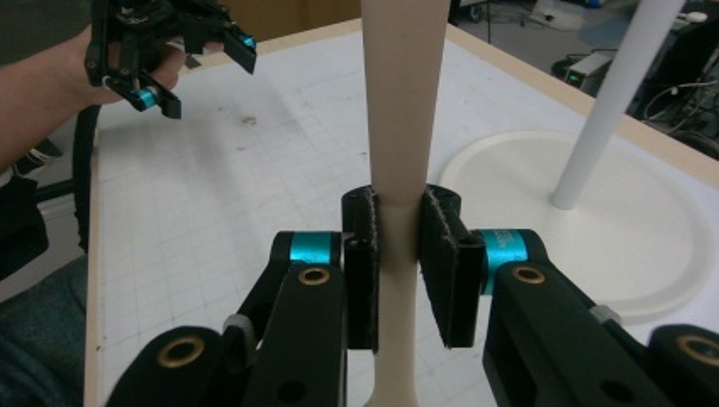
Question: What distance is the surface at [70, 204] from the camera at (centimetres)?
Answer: Around 131.0 centimetres.

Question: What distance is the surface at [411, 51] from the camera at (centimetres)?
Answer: Around 7.3 centimetres.

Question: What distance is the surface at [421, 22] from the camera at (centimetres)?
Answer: Around 6.9 centimetres.

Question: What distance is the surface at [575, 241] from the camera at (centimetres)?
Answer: Around 27.7 centimetres.

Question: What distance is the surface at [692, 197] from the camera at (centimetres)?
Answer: Around 30.4 centimetres.

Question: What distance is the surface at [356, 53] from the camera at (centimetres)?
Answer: Around 56.1 centimetres.

